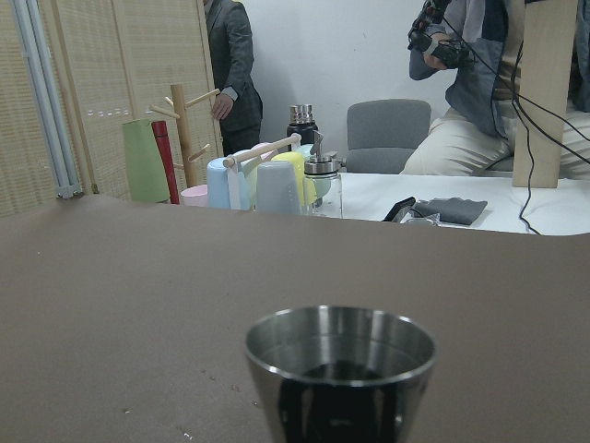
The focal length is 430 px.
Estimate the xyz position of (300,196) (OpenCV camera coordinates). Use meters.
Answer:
(0.007, -0.045, 0.692)

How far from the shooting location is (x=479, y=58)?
130.8cm

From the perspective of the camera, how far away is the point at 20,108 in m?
1.200

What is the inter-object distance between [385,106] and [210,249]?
1.907 meters

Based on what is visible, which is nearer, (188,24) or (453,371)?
(453,371)

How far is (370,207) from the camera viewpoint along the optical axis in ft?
3.122

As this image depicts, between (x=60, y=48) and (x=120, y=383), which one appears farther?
(x=60, y=48)

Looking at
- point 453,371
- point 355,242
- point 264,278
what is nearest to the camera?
point 453,371

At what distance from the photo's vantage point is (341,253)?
46.6cm

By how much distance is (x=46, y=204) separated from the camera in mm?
772

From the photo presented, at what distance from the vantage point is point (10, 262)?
1.703 feet

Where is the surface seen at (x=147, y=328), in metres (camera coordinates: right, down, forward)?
(-0.123, 0.086, 0.354)

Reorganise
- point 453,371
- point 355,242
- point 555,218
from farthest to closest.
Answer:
1. point 555,218
2. point 355,242
3. point 453,371

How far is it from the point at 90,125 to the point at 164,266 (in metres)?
1.102

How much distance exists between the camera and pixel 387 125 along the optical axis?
7.340 ft

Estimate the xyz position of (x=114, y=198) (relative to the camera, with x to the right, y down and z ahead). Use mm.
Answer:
(-324, -45, 768)

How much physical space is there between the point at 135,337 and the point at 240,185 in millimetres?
386

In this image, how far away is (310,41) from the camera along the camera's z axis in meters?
2.408

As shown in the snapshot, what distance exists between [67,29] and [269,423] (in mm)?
1438

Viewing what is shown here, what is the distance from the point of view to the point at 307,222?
22.46 inches

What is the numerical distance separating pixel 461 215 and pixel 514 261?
1.360 feet

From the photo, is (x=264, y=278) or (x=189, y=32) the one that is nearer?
(x=264, y=278)

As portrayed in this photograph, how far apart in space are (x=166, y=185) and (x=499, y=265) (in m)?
0.608
